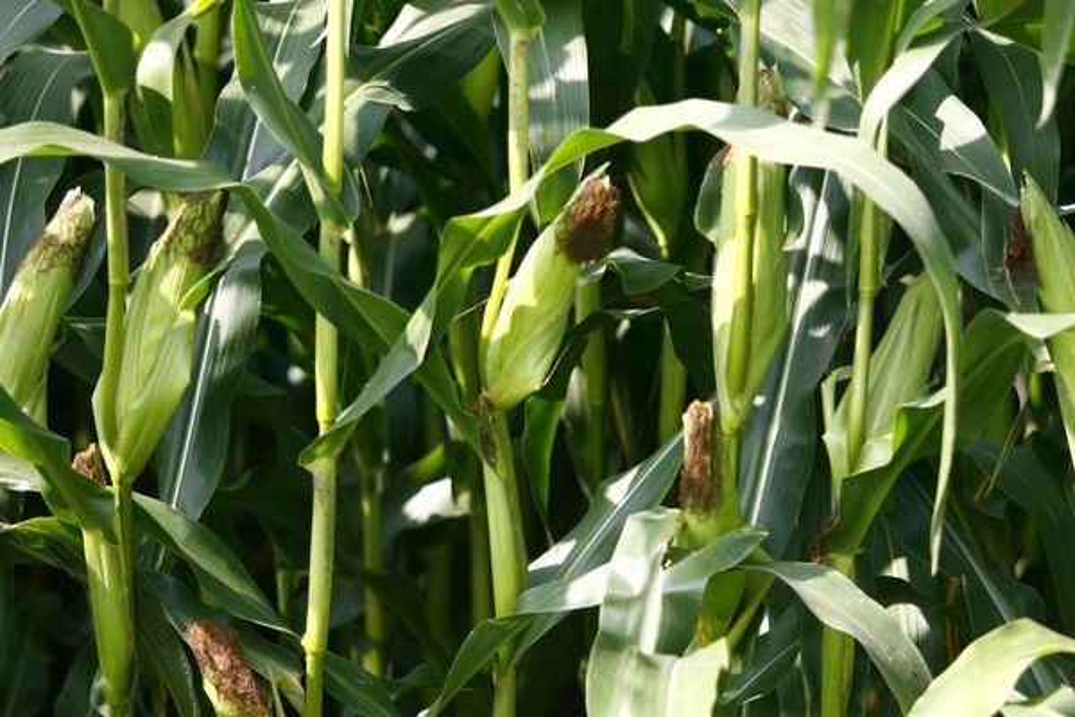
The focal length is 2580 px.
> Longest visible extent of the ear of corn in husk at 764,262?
0.29 m.
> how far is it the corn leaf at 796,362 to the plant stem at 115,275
0.58 m.
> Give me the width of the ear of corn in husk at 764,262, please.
0.05 m.
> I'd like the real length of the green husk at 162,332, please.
0.24 m.
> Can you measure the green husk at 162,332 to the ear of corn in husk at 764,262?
0.49 m.
